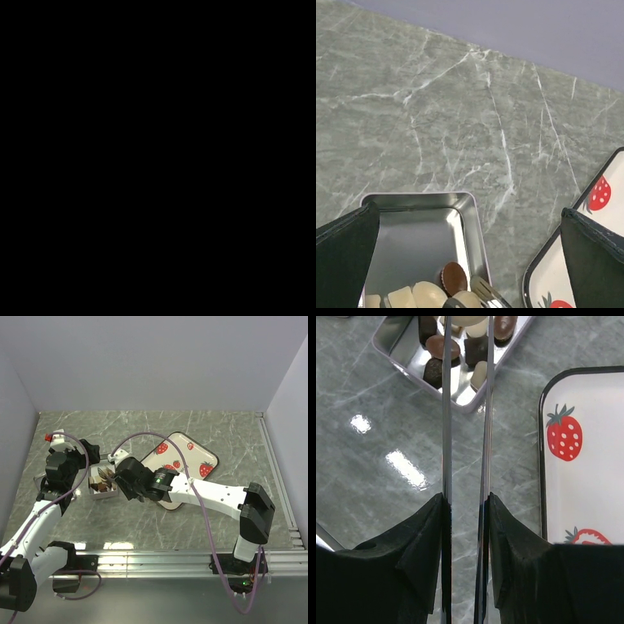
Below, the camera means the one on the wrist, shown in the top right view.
Operator: Estimate the straight-line distance from the gripper tips to the small open metal tin at x=417, y=198. Roughly is fine.
Robot: About 0.19 metres straight-line.
Operator: lateral delta fingertips to the chocolate at x=425, y=300
Roughly is fine.
Robot: Roughly 0.05 metres left for the chocolate at x=425, y=300.
Operator: Report the distance the chocolate at x=425, y=300 lies ahead of the fingertips along the gripper's heading. Roughly is fine.
Robot: 0.02 metres along the approach axis.
